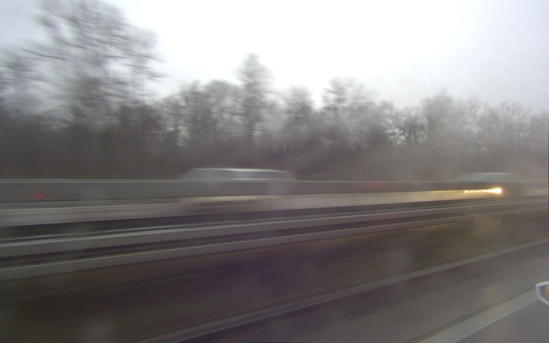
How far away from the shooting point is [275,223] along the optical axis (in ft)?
12.2

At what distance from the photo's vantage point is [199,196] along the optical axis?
134 inches

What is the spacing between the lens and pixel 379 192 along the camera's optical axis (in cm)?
531

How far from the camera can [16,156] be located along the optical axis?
256 cm

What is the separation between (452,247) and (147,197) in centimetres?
530

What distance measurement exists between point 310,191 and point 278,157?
37.9 m

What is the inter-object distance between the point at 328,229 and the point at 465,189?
11684 millimetres

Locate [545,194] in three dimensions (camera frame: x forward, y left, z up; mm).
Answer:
(9382, -8958, -659)

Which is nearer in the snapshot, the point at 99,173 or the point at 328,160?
the point at 99,173

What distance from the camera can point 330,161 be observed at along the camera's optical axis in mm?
47514

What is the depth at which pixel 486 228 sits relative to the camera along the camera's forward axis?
6.97 metres

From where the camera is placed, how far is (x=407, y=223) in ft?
16.9

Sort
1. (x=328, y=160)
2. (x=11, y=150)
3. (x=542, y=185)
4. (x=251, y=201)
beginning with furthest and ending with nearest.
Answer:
(x=328, y=160) > (x=542, y=185) > (x=251, y=201) > (x=11, y=150)

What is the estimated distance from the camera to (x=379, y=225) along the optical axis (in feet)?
15.6

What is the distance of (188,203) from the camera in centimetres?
346

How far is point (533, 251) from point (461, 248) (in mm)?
1984

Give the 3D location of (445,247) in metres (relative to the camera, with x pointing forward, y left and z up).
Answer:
(5.24, -3.15, -1.33)

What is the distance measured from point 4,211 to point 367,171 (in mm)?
41323

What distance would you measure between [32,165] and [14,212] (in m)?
0.44

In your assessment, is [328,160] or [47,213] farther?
[328,160]

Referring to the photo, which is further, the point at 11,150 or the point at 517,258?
the point at 517,258

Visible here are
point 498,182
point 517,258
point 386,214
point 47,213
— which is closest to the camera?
point 47,213

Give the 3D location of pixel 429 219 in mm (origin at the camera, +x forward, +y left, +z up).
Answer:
(5313, -2875, -828)
